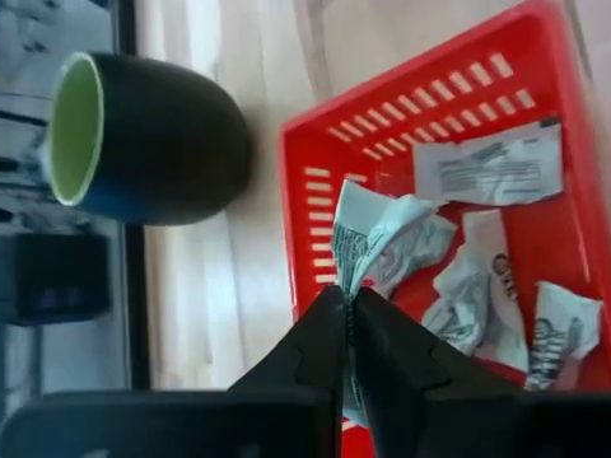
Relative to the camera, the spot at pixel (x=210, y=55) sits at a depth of 32.9 cm.
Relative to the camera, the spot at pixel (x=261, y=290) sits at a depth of 27.3 cm.
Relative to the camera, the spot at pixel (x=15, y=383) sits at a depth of 263.5 cm.
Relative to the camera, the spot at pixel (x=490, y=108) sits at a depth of 15.8 cm.
